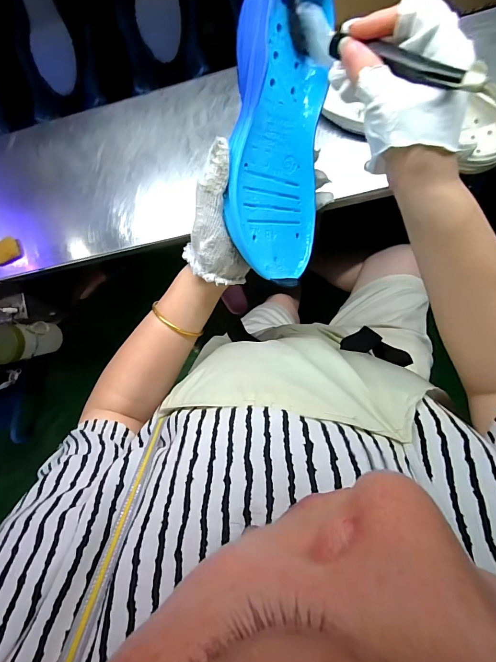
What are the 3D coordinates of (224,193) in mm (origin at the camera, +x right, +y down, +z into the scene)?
(-20, -114, 287)

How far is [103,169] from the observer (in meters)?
0.558

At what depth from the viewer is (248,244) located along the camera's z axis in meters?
0.302

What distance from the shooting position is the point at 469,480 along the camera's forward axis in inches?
8.27

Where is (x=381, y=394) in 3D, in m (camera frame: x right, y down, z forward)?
(0.100, 0.048, 0.272)

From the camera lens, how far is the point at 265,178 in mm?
306

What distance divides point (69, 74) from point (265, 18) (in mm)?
530

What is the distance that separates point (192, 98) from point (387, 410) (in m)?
0.547

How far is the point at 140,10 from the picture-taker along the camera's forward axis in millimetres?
561

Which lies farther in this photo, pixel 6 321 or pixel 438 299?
pixel 6 321

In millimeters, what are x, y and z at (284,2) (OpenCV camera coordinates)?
(28, -255, 271)

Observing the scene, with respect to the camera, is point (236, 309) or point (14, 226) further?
point (236, 309)

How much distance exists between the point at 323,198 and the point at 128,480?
0.296 metres

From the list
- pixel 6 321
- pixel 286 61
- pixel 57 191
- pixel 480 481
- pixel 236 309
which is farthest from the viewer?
pixel 236 309

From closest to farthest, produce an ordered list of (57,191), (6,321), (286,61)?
(286,61) < (57,191) < (6,321)

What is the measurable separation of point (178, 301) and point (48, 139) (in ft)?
1.468

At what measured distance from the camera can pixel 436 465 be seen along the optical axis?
8.81 inches

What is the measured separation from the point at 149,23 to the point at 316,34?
0.472 metres

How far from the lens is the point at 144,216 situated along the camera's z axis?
0.558m

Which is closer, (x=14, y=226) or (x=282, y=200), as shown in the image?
(x=282, y=200)

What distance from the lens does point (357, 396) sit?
0.269 meters

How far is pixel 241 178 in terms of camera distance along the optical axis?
0.288 meters

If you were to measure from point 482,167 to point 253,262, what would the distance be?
400 millimetres
